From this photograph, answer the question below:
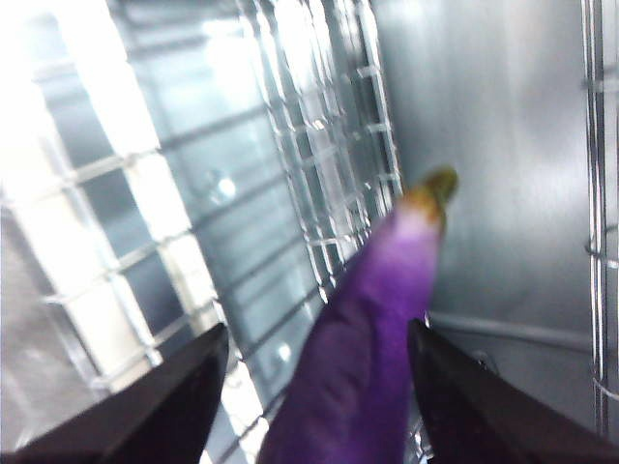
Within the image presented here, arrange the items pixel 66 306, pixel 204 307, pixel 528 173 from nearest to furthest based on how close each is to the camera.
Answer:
pixel 66 306 < pixel 204 307 < pixel 528 173

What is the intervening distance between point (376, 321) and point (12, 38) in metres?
0.157

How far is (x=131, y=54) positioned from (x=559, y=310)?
0.271 metres

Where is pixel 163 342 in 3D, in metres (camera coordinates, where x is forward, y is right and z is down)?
(0.203, -0.071, 0.052)

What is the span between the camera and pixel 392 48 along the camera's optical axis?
0.254 m

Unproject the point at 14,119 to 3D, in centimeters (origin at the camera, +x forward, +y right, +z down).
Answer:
(15.2, -10.5, -3.9)

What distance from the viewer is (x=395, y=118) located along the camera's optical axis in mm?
269

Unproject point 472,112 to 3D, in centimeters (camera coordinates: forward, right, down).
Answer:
(24.6, 8.7, -6.6)

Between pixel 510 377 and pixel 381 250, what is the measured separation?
208 mm

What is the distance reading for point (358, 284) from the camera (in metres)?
0.147

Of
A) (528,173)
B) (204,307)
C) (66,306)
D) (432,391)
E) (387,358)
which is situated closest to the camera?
(432,391)

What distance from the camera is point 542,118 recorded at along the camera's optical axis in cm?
23.0

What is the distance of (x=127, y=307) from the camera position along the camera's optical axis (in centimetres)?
18.9

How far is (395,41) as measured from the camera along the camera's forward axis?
25.1cm

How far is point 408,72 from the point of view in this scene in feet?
0.833

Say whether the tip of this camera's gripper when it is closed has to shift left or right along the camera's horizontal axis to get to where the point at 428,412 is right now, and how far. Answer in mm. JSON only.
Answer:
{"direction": "right", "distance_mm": 25}

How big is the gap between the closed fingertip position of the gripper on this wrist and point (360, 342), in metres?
0.019

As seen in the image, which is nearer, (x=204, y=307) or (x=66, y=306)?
(x=66, y=306)

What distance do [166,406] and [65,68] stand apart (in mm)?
140

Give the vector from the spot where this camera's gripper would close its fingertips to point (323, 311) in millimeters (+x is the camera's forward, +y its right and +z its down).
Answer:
(27, 1, -2)

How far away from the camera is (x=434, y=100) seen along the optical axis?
253 mm

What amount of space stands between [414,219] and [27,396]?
0.515ft

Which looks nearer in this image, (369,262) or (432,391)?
(432,391)

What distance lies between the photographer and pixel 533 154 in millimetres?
239

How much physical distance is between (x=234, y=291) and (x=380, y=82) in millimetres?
151

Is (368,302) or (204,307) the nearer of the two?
(368,302)

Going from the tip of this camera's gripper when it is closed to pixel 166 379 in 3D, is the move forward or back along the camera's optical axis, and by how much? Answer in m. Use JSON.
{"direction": "back", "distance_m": 0.035}
